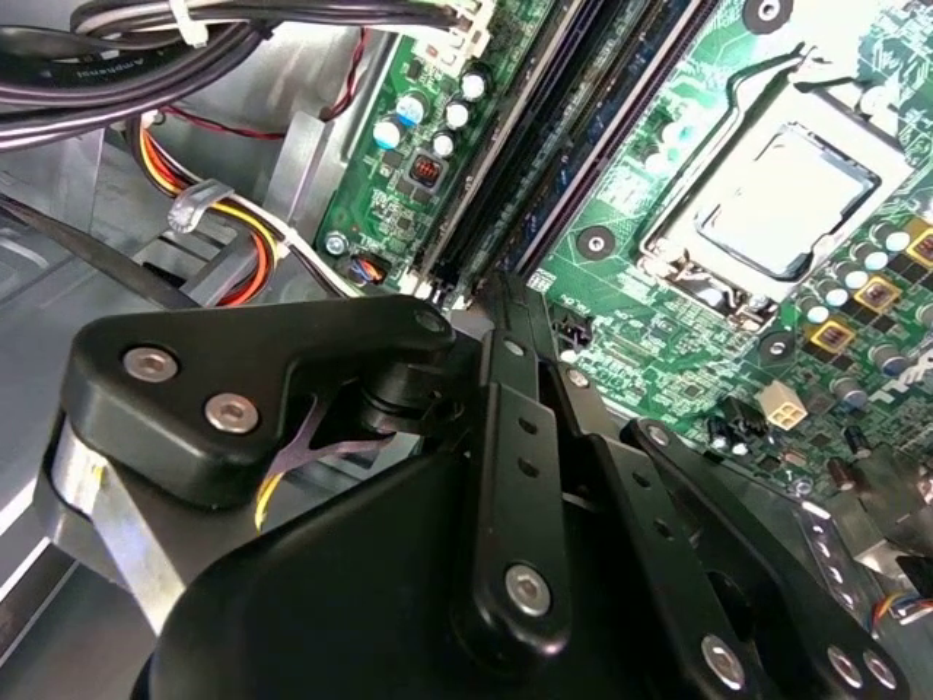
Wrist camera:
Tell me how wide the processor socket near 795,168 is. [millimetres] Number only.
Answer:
51
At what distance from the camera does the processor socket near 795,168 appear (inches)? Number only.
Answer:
6.3
